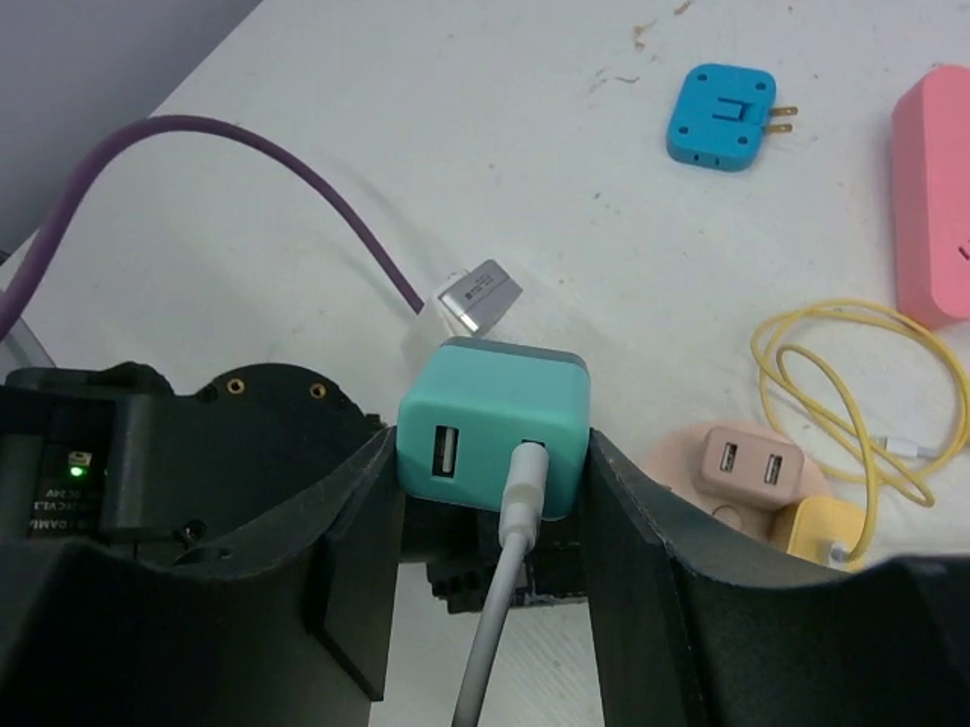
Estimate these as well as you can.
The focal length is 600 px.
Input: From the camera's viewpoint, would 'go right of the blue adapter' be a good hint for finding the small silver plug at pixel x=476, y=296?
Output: no
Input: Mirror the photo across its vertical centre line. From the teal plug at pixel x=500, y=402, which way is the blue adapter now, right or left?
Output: left
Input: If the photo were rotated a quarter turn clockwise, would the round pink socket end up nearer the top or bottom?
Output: bottom
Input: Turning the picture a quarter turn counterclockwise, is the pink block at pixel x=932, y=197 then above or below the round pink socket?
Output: above
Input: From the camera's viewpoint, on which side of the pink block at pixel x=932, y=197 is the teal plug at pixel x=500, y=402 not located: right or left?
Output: right
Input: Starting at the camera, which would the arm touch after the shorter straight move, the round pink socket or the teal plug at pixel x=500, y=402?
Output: the teal plug
